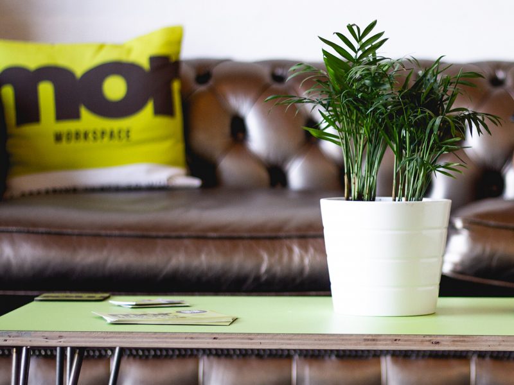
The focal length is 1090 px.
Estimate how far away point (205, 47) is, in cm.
295.0
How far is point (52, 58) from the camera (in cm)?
239.7
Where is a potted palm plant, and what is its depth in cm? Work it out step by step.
Location: (416, 138)
Edges: (374, 20), (390, 314)
Size in pixels = √((390 − 374)² + (314 − 20)²) = 294 px
Physical size ≈ 38.2 cm
Distance from the camera = focal length × physical size / size in pixels = 1090 × 38.2 / 294 = 141.6 cm
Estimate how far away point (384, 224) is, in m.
1.398
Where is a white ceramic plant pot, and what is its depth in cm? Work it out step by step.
Location: (385, 254)
Edges: (327, 253), (441, 255)
Size in pixels = √((441 − 327)² + (255 − 253)²) = 114 px
Physical size ≈ 14.7 cm
Distance from the camera = focal length × physical size / size in pixels = 1090 × 14.7 / 114 = 140.6 cm
